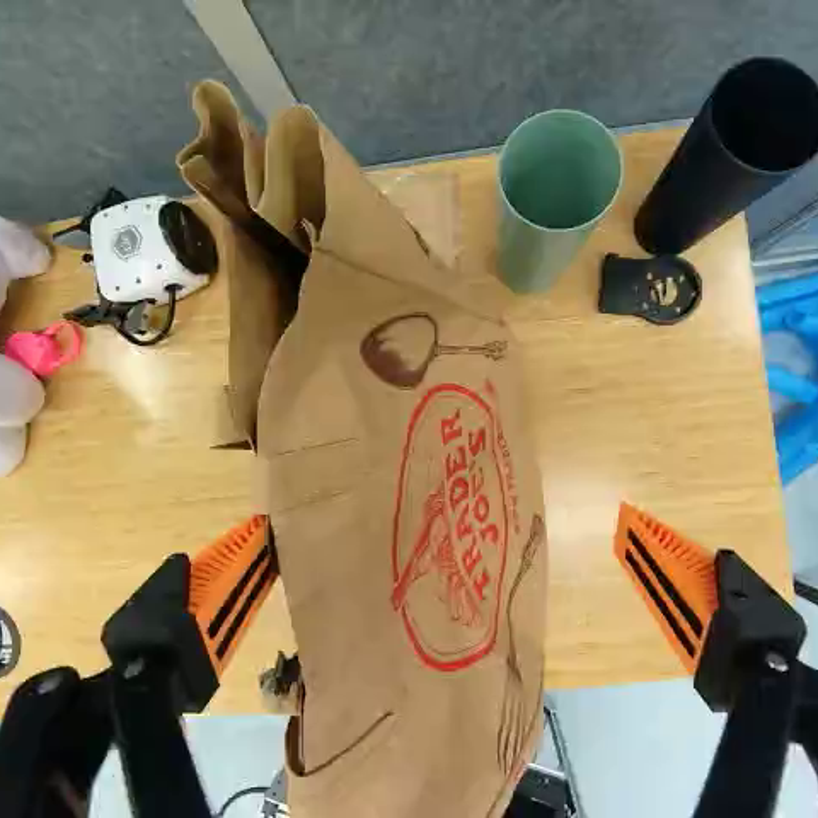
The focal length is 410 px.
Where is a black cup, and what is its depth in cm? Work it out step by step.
Position in the image: (760, 123)
Endpoints: (690, 125), (760, 195)
Size in the image = sqrt((760 - 690)^2 + (195 - 125)^2) = 99 px
Physical size: about 7.4 cm
Distance = focal length * physical size / size in the image = 410 * 7.4 / 99 = 30.6 cm
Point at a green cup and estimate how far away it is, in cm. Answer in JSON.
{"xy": [561, 166], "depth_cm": 33.4}
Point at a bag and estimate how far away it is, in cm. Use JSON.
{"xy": [401, 498], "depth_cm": 21.6}
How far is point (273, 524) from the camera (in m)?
0.15
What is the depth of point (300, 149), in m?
0.14
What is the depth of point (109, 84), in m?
0.35
